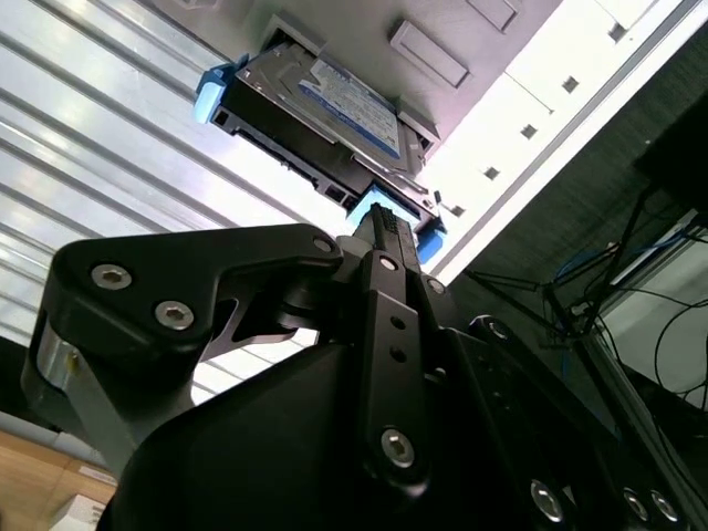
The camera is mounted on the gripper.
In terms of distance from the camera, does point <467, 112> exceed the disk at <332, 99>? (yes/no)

yes

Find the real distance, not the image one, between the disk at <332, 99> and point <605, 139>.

114.4 centimeters

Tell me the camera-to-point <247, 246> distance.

10.2 centimeters

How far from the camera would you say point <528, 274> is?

134.5 centimeters

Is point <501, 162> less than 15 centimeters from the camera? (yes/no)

no

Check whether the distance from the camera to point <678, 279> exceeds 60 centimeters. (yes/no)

yes

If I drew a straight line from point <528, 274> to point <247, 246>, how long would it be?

136.6 centimeters

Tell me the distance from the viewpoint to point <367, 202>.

18.4 centimeters

